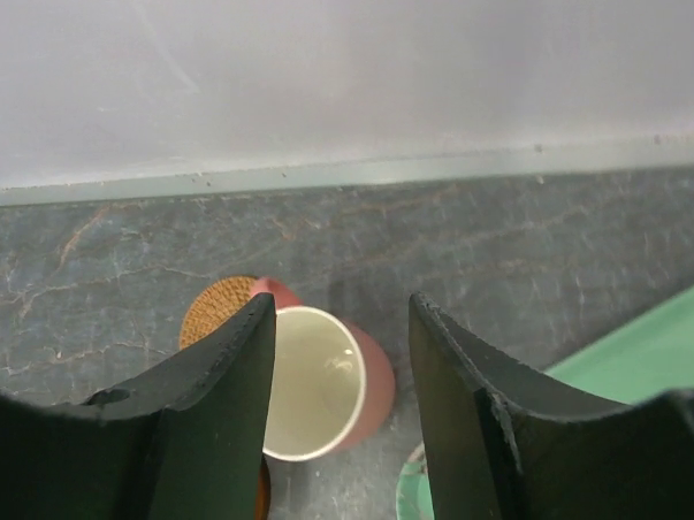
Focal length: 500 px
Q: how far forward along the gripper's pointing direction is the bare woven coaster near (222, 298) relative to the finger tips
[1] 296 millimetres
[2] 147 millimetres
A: 2
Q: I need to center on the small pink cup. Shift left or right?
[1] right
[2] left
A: 2
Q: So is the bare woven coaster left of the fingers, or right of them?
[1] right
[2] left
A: 2
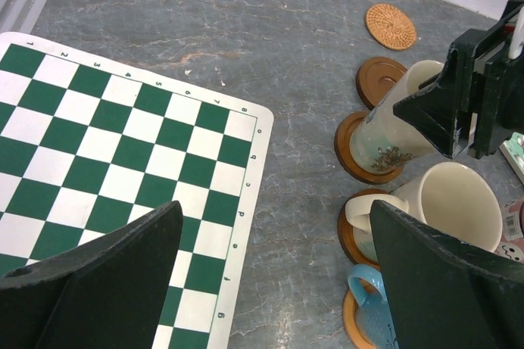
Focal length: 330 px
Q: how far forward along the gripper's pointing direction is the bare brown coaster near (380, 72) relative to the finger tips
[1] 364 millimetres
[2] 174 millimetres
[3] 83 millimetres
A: 1
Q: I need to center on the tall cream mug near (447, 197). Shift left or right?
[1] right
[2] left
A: 1
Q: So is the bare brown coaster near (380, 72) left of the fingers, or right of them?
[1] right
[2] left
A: 1
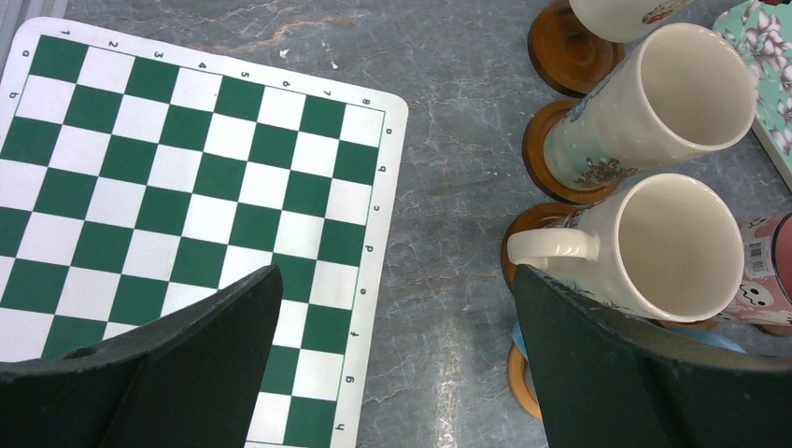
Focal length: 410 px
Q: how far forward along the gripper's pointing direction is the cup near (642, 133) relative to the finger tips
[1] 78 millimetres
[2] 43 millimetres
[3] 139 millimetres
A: 3
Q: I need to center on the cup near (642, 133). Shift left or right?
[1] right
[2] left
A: 1
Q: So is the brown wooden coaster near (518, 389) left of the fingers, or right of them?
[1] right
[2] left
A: 1
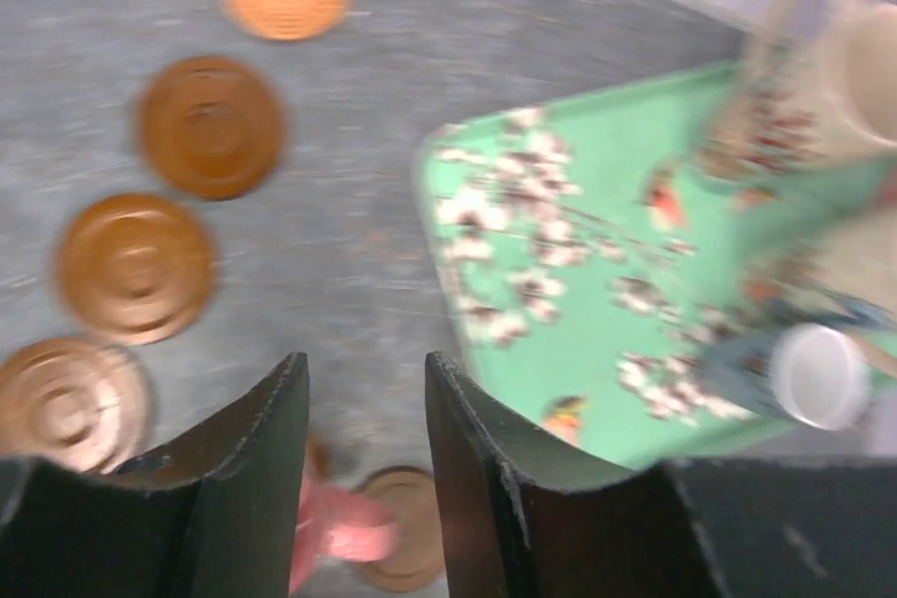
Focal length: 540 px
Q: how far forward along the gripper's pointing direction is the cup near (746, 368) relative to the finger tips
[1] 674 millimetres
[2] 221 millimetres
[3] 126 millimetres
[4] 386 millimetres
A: 3
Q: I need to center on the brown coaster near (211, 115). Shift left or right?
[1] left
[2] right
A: 1
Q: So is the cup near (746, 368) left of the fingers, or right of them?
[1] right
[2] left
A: 1
